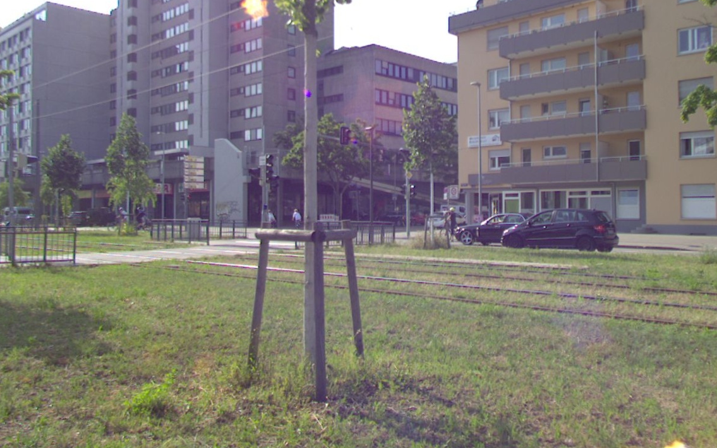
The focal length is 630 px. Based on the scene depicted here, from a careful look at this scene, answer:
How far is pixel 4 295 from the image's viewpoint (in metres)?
10.3

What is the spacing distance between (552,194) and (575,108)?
563 centimetres

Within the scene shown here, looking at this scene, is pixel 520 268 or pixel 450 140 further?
pixel 450 140

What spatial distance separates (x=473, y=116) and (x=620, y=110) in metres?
10.7

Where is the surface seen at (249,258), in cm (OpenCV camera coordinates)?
(-329, 100, 1956)

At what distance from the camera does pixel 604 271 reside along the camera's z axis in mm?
13476

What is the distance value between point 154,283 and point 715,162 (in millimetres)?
29624

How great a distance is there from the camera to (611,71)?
115ft

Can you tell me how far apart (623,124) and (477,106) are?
454 inches

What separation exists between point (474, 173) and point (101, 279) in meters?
33.6

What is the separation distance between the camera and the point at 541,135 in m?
38.3

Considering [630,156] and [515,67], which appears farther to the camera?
[515,67]

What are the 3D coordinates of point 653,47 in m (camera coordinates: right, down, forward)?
(16.38, -9.49, 33.46)

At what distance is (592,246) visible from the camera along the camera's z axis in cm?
2113

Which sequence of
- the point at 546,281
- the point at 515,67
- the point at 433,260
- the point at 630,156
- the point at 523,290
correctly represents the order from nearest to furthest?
the point at 523,290 → the point at 546,281 → the point at 433,260 → the point at 630,156 → the point at 515,67

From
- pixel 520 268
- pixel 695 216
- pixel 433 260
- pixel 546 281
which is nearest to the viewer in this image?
pixel 546 281

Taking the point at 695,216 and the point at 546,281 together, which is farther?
the point at 695,216

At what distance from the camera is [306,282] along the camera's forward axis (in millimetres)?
12698

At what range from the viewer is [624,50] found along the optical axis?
3607 cm

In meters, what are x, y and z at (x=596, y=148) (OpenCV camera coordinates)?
(14.59, -4.48, 37.50)

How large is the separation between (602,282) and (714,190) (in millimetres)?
24433

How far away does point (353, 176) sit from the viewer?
5999 centimetres

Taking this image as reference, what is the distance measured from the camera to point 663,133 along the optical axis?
1311 inches
